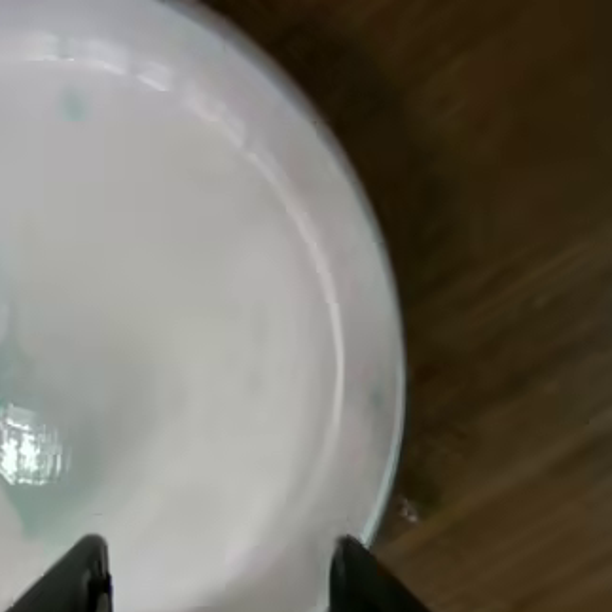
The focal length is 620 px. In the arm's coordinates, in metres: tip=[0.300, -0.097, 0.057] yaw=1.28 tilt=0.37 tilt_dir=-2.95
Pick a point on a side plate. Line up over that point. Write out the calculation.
Side plate: pixel (35, 321)
Spot straight below the gripper: (263, 452)
Gap right in the image ≈ -0.062 m
Gap up in the image ≈ 0.032 m
Image right, in the arm's axes = (cos(yaw), sin(yaw)) = (cos(1.28), sin(1.28)) = (0.287, 0.958)
Image up, in the arm's axes = (-sin(yaw), cos(yaw)) = (-0.958, 0.287)
Move = gap right × image right + gap up × image up = -0.062 × (0.287, 0.958) + 0.032 × (-0.958, 0.287) = (-0.048, -0.050) m
Goal = tip + move = (0.300, -0.097) + (-0.048, -0.050) = (0.252, -0.147) m
Length of the move = √((-0.048)² + (-0.050)²) = 0.069 m
Lined up before moving (within 0.02 m)? 0.069 ≥ 0.02, so no
